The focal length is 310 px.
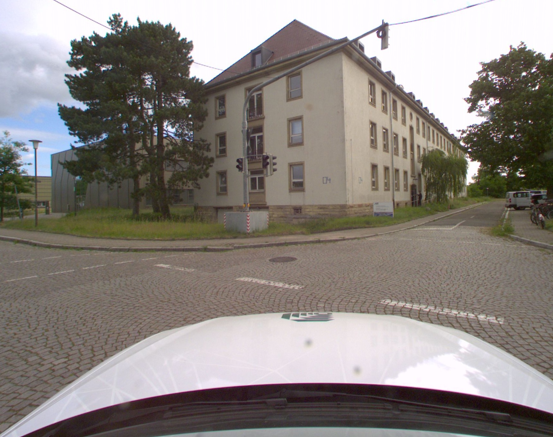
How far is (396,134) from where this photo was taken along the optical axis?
29.3 m

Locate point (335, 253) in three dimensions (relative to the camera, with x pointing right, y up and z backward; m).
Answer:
(1.67, -0.96, -8.60)

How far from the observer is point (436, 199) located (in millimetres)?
35061

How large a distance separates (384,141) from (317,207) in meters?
10.8

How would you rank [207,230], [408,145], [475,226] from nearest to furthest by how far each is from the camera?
[207,230] < [475,226] < [408,145]

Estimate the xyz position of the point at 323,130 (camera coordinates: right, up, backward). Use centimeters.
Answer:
(346, 627, -2178)

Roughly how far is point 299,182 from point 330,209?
5.47 meters

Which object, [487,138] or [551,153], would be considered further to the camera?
[487,138]

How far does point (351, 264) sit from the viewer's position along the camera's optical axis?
724 cm

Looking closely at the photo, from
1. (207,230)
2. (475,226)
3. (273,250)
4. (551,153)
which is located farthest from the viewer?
(551,153)

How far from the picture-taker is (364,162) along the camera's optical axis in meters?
23.3

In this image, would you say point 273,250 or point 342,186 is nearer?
point 273,250

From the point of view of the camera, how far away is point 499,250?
26.8 feet

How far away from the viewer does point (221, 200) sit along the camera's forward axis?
1146 inches

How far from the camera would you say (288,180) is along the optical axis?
24088 mm

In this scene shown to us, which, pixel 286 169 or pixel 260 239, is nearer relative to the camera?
pixel 260 239

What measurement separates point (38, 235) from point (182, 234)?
8.38 metres

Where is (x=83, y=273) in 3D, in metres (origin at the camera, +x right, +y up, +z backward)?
(-4.21, -1.18, -7.38)

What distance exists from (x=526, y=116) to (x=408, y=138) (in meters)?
13.7

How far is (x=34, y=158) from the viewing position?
20295 mm

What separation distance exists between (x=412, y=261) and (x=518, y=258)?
2.69 m

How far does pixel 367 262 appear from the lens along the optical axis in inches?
287

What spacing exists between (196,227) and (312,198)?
10.8 metres
